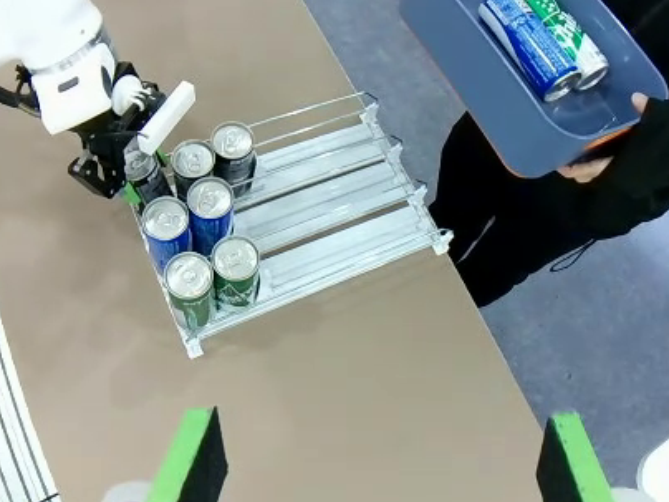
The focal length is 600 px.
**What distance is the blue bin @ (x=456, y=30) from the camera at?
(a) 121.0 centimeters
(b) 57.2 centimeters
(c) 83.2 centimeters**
(b)

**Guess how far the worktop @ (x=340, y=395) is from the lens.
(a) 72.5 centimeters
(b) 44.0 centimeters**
(a)

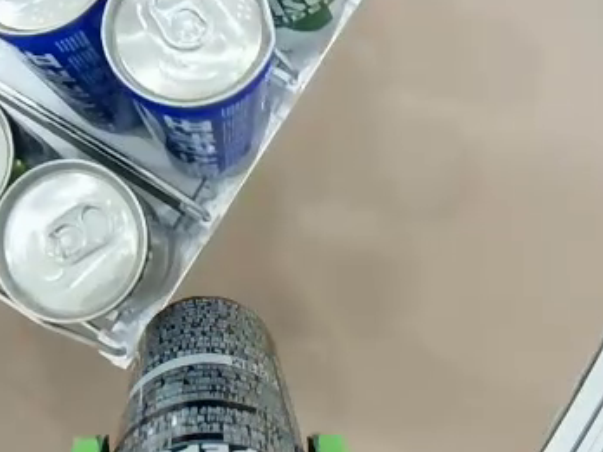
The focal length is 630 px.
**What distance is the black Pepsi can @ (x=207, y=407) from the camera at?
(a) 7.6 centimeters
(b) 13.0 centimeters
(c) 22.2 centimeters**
(b)

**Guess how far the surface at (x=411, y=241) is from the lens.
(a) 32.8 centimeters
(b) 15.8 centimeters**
(a)

